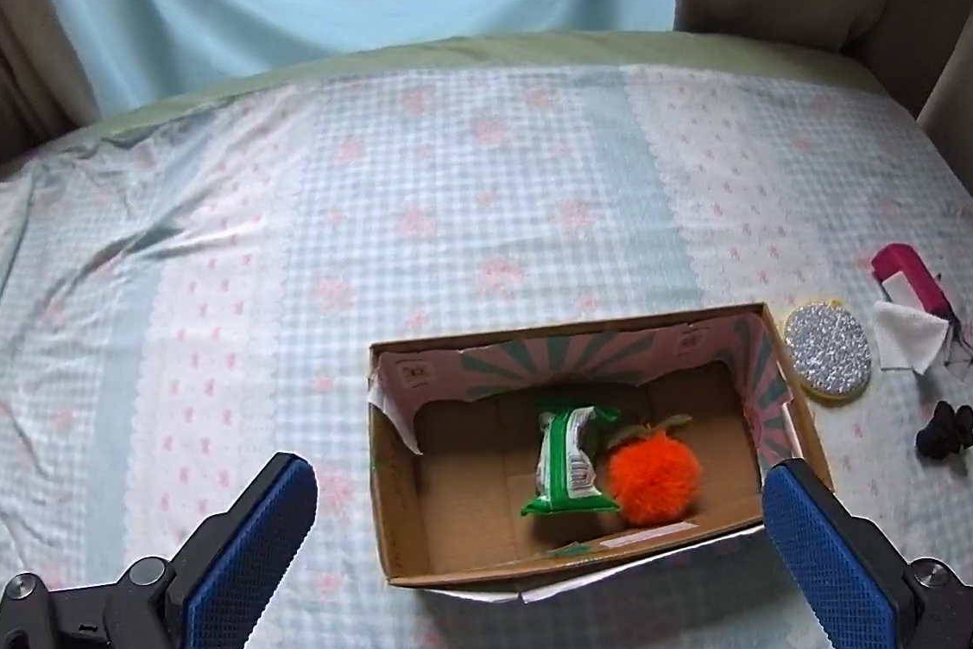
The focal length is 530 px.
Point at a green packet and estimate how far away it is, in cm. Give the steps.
Location: (567, 480)
Edges: (570, 512), (571, 408)
Size in pixels = sqrt((571 - 570)^2 + (512 - 408)^2) = 104 px
True size ≈ 8.2 cm
Distance from the camera = focal length * true size / size in pixels = 530 * 8.2 / 104 = 41.8 cm
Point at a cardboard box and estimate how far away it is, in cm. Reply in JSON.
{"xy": [452, 405], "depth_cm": 45.4}
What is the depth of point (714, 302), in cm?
52.8
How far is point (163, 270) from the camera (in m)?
0.52
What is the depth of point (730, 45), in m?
0.78
